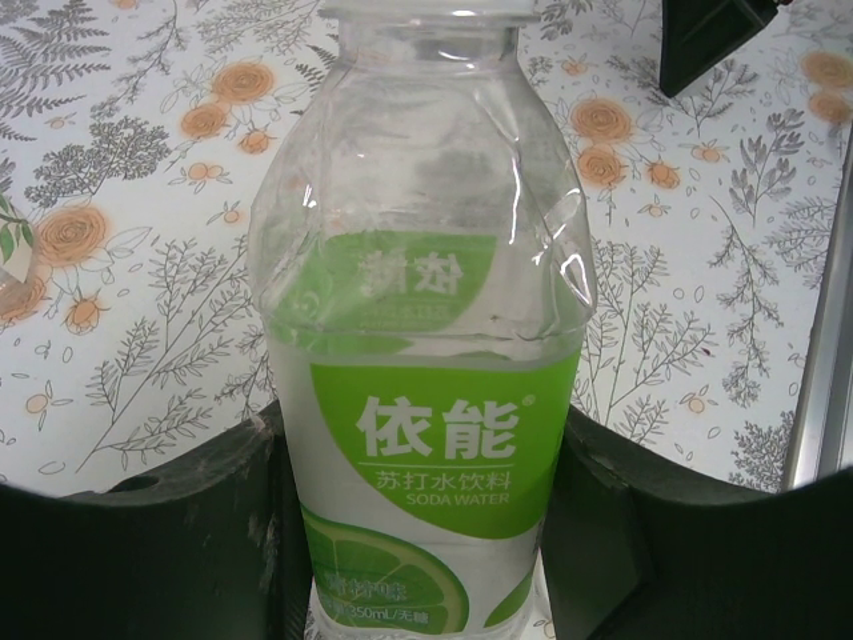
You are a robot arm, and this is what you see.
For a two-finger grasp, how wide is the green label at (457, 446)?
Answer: 3.8 centimetres
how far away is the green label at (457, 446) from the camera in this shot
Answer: 8.5 centimetres
